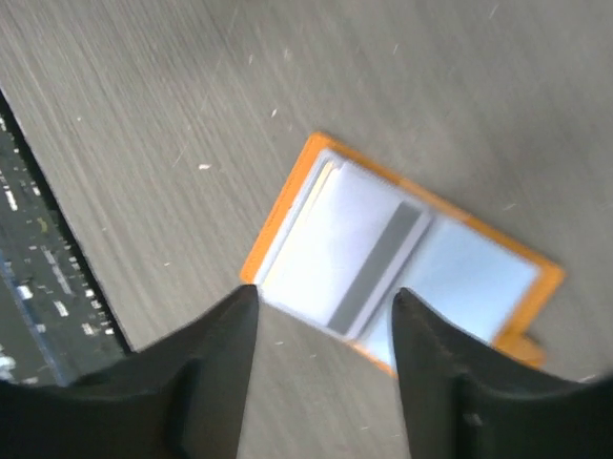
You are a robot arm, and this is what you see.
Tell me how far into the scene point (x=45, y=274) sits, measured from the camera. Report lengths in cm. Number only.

34.3

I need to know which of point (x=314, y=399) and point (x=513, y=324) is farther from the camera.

point (x=314, y=399)

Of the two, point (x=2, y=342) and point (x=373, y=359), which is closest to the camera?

point (x=373, y=359)

